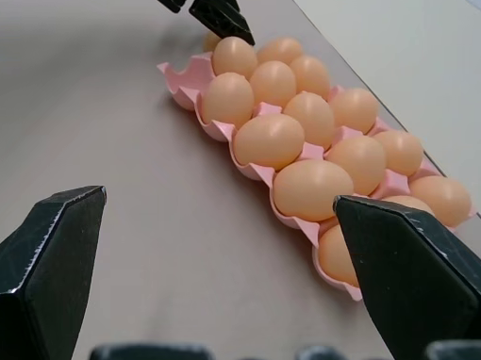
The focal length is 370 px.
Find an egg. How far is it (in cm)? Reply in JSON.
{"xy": [269, 141], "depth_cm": 25.9}
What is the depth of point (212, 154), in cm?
29.5
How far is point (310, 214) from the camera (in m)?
0.228
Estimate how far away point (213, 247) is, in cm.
23.8
